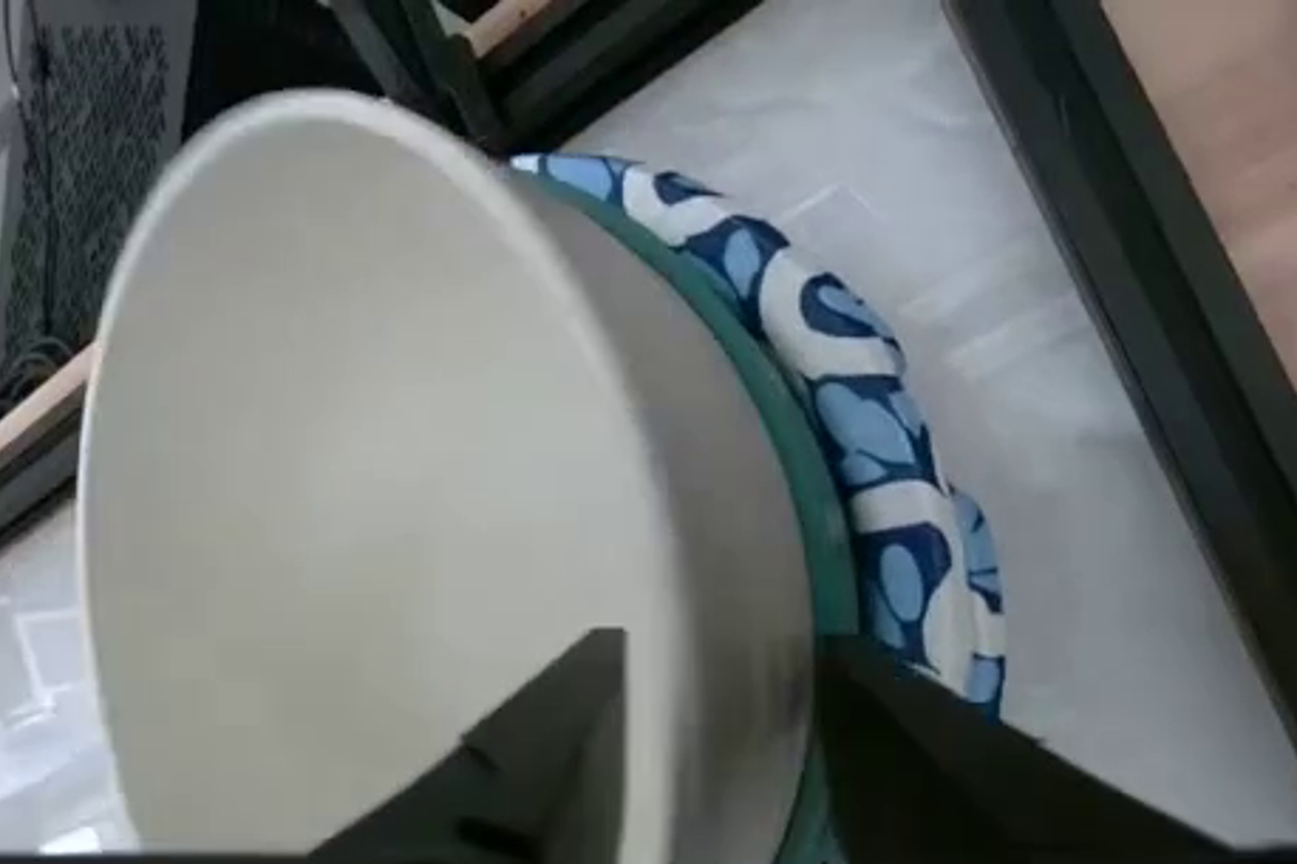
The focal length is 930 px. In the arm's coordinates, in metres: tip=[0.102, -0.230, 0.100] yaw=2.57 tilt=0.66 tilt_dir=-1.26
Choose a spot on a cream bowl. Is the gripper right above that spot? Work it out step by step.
Cream bowl: pixel (397, 485)
Where the gripper would land: (729, 676)
Gap right in the picture ≈ -0.091 m
Gap up in the picture ≈ 0.028 m
Picture right, in the arm's axes = (cos(yaw), sin(yaw)) = (cos(2.57), sin(2.57)) = (-0.841, 0.541)
Picture up, in the arm's axes = (-sin(yaw), cos(yaw)) = (-0.541, -0.841)
Move = gap right · picture right + gap up · picture up = -0.091 · (-0.841, 0.541) + 0.028 · (-0.541, -0.841) = (0.061, -0.073) m
Goal = tip + move = (0.102, -0.230) + (0.061, -0.073) = (0.163, -0.303) m
Distance to move = √(0.061² + (-0.073)²) = 0.095 m
Lined up (within 0.02 m)? 0.095 ≥ 0.02, so no
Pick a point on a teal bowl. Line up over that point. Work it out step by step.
Teal bowl: pixel (831, 570)
Where the gripper would land: (729, 676)
Gap right in the picture ≈ 0.000 m
Gap up in the picture ≈ 0.012 m
Picture right, in the arm's axes = (cos(yaw), sin(yaw)) = (cos(2.57), sin(2.57)) = (-0.841, 0.541)
Picture up, in the arm's axes = (-sin(yaw), cos(yaw)) = (-0.541, -0.841)
Move = gap right · picture right + gap up · picture up = 0.000 · (-0.841, 0.541) + 0.012 · (-0.541, -0.841) = (-0.006, -0.010) m
Goal = tip + move = (0.102, -0.230) + (-0.006, -0.010) = (0.096, -0.240) m
Distance to move = √((-0.006)² + (-0.010)²) = 0.012 m
Lined up before the move (within 0.02 m)? 0.012 < 0.02, so yes
